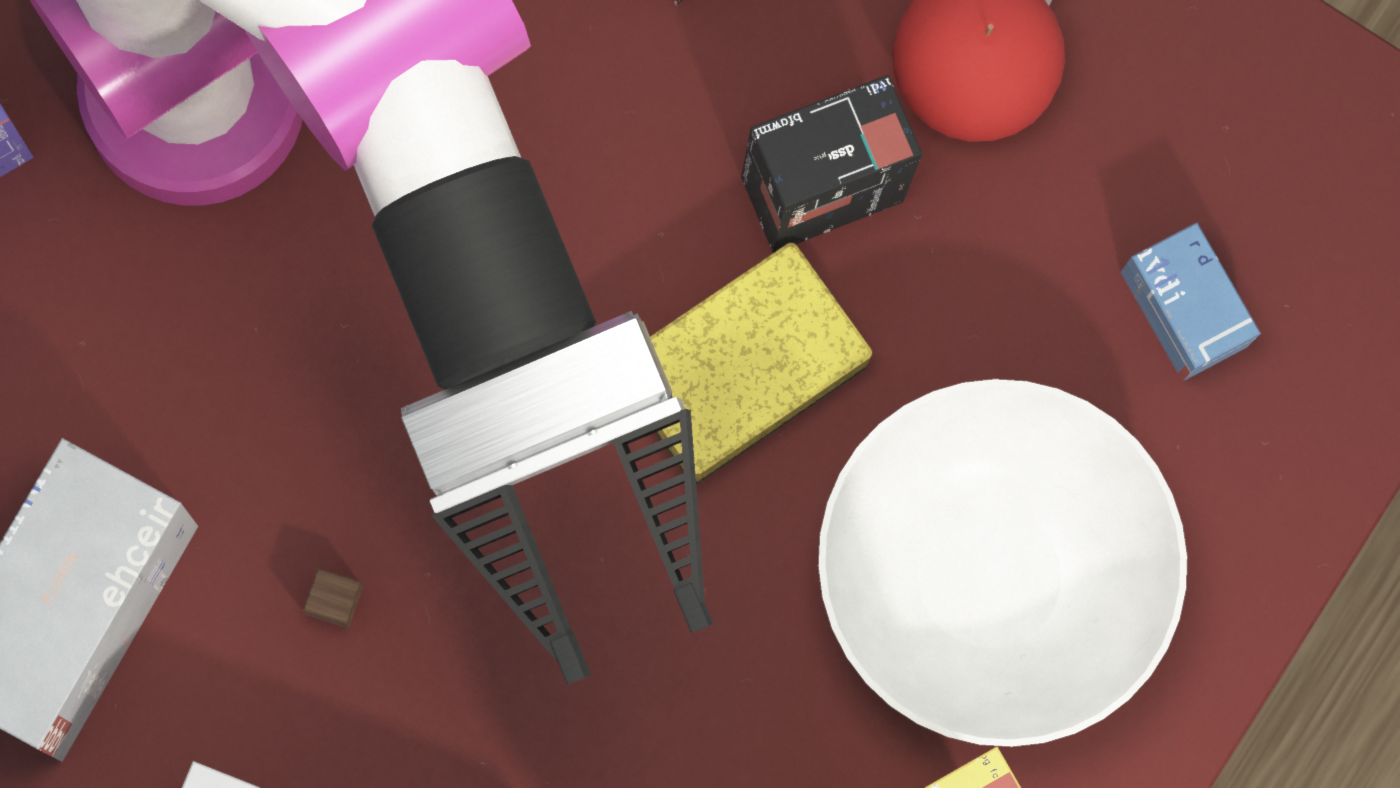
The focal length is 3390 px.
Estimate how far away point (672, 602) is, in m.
1.608
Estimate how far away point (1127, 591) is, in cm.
159.6
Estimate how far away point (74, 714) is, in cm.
155.1
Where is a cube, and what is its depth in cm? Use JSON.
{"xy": [333, 598], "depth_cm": 158.1}
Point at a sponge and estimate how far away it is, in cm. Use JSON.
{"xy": [756, 357], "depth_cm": 159.9}
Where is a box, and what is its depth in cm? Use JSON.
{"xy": [78, 590], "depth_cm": 152.3}
